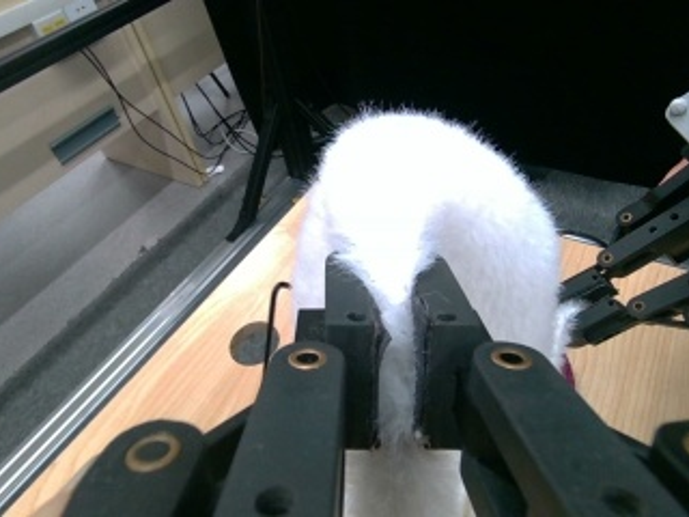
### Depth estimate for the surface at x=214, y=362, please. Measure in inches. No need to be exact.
It's 17 in away.

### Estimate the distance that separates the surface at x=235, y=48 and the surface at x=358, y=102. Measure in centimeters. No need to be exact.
Roughly 44 cm.

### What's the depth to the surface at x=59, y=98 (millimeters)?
Roughly 1165 mm.

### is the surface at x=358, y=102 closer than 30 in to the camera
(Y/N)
N

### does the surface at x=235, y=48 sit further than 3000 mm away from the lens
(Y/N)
N

